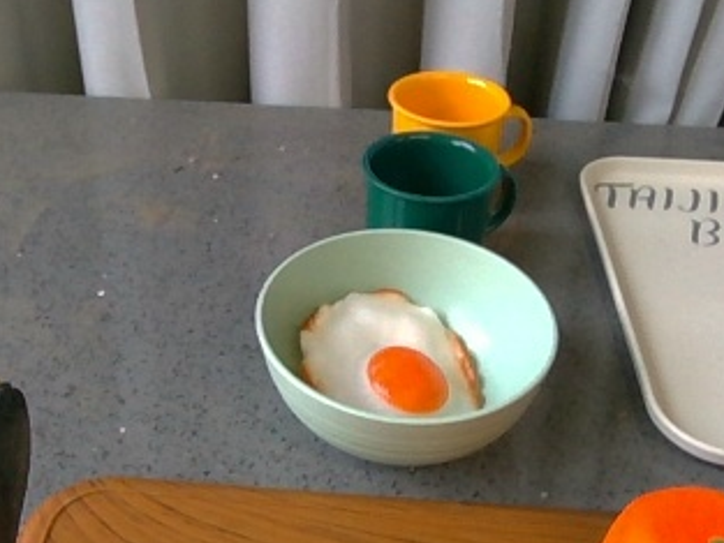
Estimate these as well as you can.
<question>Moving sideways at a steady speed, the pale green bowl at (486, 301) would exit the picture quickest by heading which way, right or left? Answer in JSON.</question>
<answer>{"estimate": "right"}</answer>
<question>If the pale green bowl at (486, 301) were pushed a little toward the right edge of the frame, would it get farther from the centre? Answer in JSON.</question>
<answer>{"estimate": "yes"}</answer>
